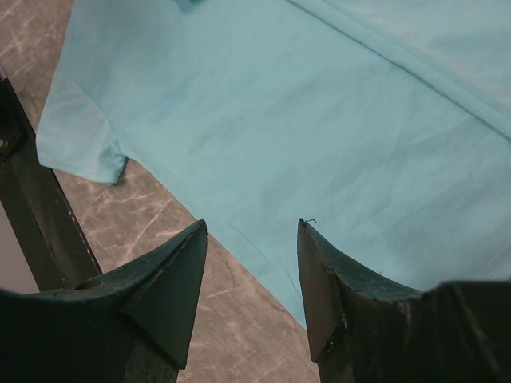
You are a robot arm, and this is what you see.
in this photo, which way does the whole t-shirt at (355,116) have to slide to end up at the sleeve at (77,143): right or left?
Answer: left
If the camera-carrying gripper advances 90 mm, do the fingertips stop short of the point even with the whole t-shirt at (355,116)? Return a boolean.
Answer: true
Against the sleeve at (77,143) as a reference, what is the depth of the whole t-shirt at (355,116) relative to the camera? Answer farther or closer.
Answer: closer
